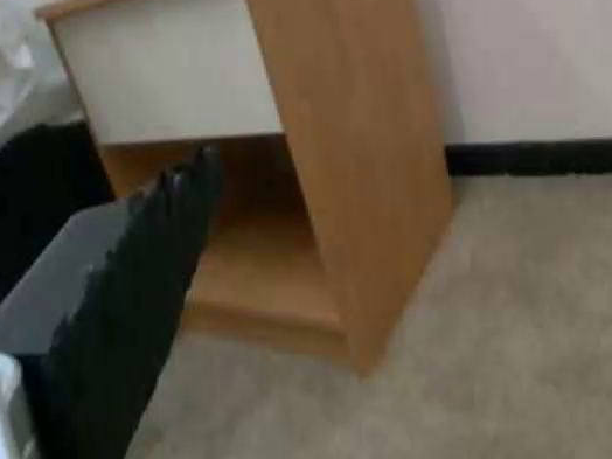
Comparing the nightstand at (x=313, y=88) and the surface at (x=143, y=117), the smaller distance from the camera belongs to the nightstand at (x=313, y=88).
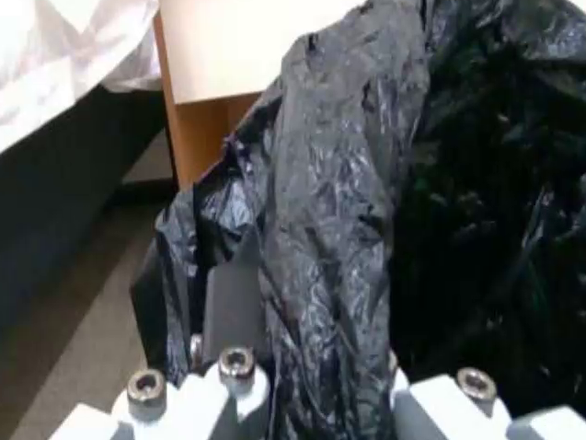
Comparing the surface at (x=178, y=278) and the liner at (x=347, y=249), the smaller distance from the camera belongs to the liner at (x=347, y=249).
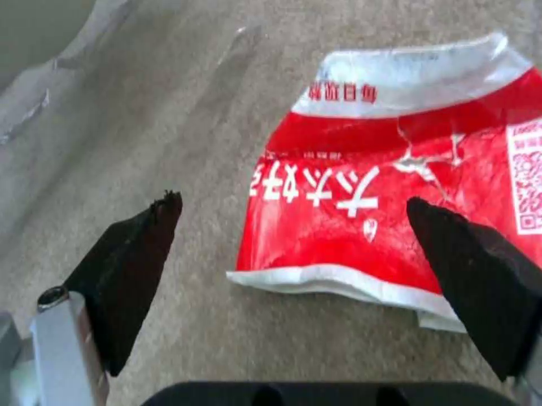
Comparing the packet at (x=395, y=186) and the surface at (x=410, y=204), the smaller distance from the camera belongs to the surface at (x=410, y=204).
